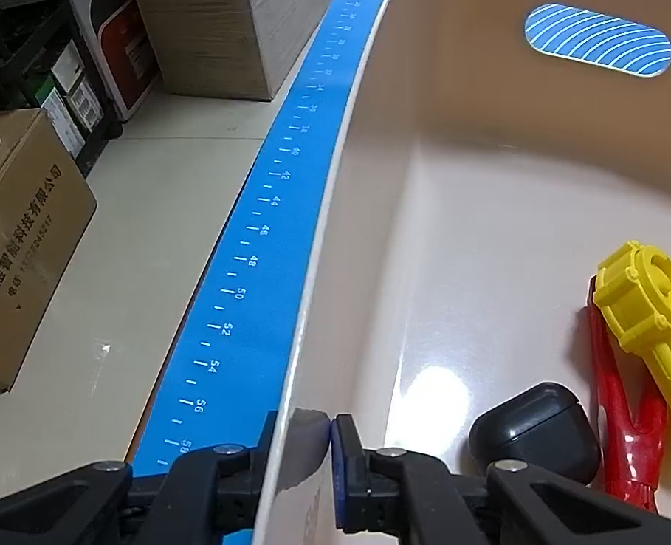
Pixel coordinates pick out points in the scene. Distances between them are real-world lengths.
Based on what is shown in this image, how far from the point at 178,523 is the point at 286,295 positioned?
0.182 meters

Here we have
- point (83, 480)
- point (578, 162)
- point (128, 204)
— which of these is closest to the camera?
point (83, 480)

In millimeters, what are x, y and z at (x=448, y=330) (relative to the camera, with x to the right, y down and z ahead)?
(49, 25, 233)

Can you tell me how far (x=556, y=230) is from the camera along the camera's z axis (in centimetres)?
26.0

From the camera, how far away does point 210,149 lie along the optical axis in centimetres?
97.8

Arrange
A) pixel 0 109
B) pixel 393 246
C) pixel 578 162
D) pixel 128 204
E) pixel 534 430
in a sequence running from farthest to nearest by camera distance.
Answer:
pixel 128 204 → pixel 0 109 → pixel 578 162 → pixel 393 246 → pixel 534 430

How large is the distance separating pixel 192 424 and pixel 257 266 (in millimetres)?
81

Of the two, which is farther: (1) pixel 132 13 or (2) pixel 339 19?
(1) pixel 132 13

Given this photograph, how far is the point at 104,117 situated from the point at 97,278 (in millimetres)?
356

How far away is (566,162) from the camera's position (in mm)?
284

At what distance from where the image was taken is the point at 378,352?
0.221m

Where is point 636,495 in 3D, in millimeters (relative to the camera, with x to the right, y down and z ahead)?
(111, 79, 168)

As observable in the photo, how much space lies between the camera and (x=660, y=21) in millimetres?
218

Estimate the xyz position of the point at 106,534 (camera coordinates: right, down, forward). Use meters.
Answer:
(-0.034, 0.039, 0.071)

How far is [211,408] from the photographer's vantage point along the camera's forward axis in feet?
0.726

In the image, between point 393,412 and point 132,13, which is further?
point 132,13

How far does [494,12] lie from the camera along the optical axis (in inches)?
9.52

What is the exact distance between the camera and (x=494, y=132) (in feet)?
0.948

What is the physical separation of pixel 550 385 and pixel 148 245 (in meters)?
0.780

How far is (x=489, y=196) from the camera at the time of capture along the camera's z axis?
0.898 feet

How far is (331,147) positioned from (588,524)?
0.857ft

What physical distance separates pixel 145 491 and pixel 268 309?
163 mm
